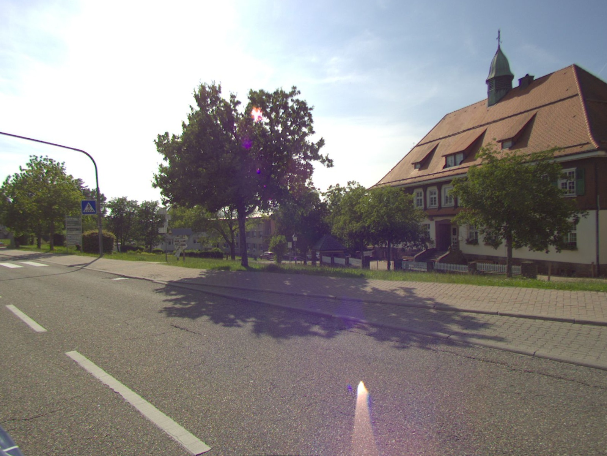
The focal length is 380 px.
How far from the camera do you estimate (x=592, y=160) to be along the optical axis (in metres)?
26.1

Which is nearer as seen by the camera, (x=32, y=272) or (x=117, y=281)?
(x=117, y=281)

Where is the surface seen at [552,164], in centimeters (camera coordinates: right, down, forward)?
(1436, -356, 2288)

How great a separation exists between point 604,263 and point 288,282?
25.7 m

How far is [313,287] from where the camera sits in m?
9.31

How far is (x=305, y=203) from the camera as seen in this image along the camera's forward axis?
44.3ft

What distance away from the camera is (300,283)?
9.74 m

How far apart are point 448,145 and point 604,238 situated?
62.2 feet

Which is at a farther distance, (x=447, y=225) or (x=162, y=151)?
(x=447, y=225)

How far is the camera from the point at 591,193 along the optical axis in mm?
26097

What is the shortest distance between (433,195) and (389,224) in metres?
12.2

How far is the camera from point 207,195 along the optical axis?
44.7 ft

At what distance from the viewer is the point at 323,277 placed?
10554mm

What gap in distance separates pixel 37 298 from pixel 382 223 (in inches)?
1003

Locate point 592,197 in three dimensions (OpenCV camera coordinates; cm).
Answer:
(1885, -193, 2603)

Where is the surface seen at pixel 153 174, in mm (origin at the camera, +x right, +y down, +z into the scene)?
(-5398, -1858, 13250)

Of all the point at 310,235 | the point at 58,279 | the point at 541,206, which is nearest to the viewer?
the point at 58,279

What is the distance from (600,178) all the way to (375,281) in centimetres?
2408

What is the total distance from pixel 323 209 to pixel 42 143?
3706 centimetres

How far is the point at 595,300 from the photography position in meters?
6.80

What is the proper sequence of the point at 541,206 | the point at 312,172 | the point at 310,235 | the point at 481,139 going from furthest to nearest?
1. the point at 310,235
2. the point at 481,139
3. the point at 541,206
4. the point at 312,172

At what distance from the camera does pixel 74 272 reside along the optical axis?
14547 mm

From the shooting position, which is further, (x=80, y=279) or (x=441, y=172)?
(x=441, y=172)
